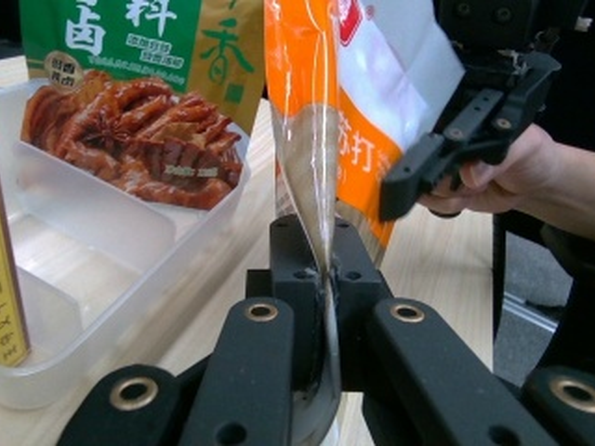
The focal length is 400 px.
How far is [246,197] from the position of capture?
382 mm

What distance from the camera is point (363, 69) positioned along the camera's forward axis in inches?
5.73

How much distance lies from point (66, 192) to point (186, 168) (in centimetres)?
8.7

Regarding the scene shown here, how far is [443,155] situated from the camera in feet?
0.609

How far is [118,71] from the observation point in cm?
24.9

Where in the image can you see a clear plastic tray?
[121, 231]

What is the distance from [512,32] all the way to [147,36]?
205 mm

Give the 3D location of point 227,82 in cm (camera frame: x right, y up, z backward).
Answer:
(-4.9, 9.8, -27.8)

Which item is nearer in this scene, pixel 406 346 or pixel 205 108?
pixel 406 346

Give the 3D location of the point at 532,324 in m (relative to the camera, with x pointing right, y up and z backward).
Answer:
(0.804, -0.348, -1.427)

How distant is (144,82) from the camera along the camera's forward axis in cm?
25.9

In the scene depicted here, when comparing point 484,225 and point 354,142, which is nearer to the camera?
point 354,142

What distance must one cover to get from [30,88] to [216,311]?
0.189 meters

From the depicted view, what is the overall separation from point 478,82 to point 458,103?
1.4cm

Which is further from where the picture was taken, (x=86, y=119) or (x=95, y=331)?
(x=86, y=119)

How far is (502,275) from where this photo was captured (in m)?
0.418

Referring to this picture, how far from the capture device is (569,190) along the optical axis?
29.5cm

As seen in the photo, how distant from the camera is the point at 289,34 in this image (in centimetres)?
9.6
